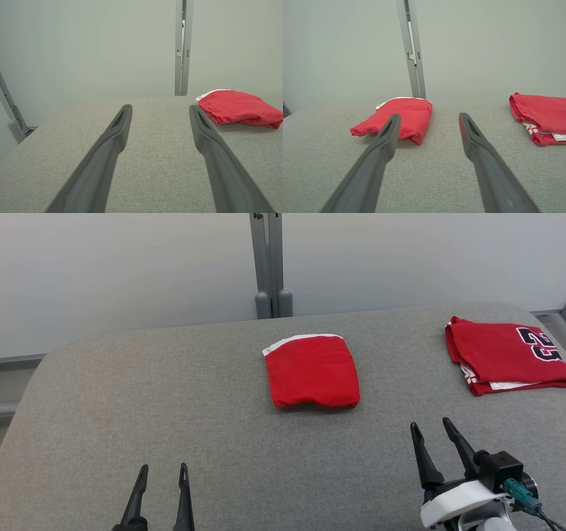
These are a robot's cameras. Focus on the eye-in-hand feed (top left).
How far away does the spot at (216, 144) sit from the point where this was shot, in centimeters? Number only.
7.4
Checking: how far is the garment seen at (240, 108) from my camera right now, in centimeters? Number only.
31.4
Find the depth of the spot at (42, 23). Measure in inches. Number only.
28.8
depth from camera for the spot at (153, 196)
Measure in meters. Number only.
0.224
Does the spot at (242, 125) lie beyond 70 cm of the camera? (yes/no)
no
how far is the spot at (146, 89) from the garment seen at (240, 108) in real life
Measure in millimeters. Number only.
591
